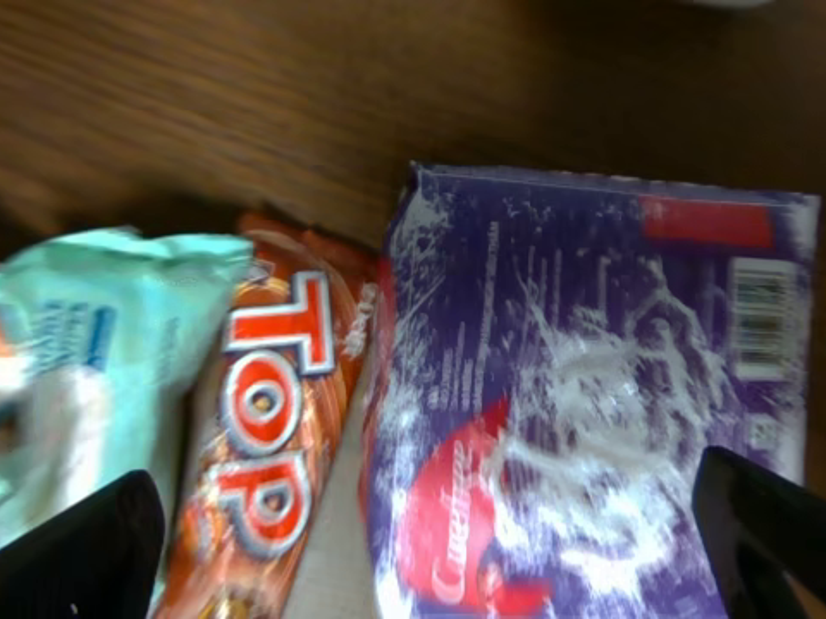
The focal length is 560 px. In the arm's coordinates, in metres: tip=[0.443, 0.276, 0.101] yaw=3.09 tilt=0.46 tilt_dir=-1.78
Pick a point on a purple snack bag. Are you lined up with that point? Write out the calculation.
Purple snack bag: pixel (592, 317)
Where the gripper would land: (397, 446)
Offset right in the image ≈ 0.050 m
Offset up in the image ≈ 0.035 m
Image right, in the arm's axes = (cos(yaw), sin(yaw)) = (cos(3.09), sin(3.09)) = (-0.999, 0.052)
Image up, in the arm's axes = (-sin(yaw), cos(yaw)) = (-0.052, -0.999)
Move = offset right × image right + offset up × image up = 0.050 × (-0.999, 0.052) + 0.035 × (-0.052, -0.999) = (-0.052, -0.032) m
New position = tip + move = (0.443, 0.276) + (-0.052, -0.032) = (0.391, 0.244) m
Distance to move = √((-0.052)² + (-0.032)²) = 0.061 m
Lined up (within 0.02 m)? 0.061 ≥ 0.02, so no
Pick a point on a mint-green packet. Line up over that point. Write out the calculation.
Mint-green packet: pixel (105, 300)
Where the gripper would land: (397, 446)
Offset right in the image ≈ -0.079 m
Offset up in the image ≈ 0.038 m
Image right, in the arm's axes = (cos(yaw), sin(yaw)) = (cos(3.09), sin(3.09)) = (-0.999, 0.052)
Image up, in the arm's axes = (-sin(yaw), cos(yaw)) = (-0.052, -0.999)
Move = offset right × image right + offset up × image up = -0.079 × (-0.999, 0.052) + 0.038 × (-0.052, -0.999) = (0.077, -0.042) m
New position = tip + move = (0.443, 0.276) + (0.077, -0.042) = (0.520, 0.234) m
Distance to move = √(0.077² + (-0.042)²) = 0.088 m
Lined up already (within 0.02 m)? 0.088 ≥ 0.02, so no
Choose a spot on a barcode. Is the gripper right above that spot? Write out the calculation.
Barcode: pixel (764, 277)
Where the gripper would land: (397, 446)
Offset right in the image ≈ 0.100 m
Offset up in the image ≈ 0.045 m
Image right, in the arm's axes = (cos(yaw), sin(yaw)) = (cos(3.09), sin(3.09)) = (-0.999, 0.052)
Image up, in the arm's axes = (-sin(yaw), cos(yaw)) = (-0.052, -0.999)
Move = offset right × image right + offset up × image up = 0.100 × (-0.999, 0.052) + 0.045 × (-0.052, -0.999) = (-0.102, -0.040) m
New position = tip + move = (0.443, 0.276) + (-0.102, -0.040) = (0.341, 0.236) m
Distance to move = √((-0.102)² + (-0.040)²) = 0.110 m
Lined up (within 0.02 m)? 0.110 ≥ 0.02, so no
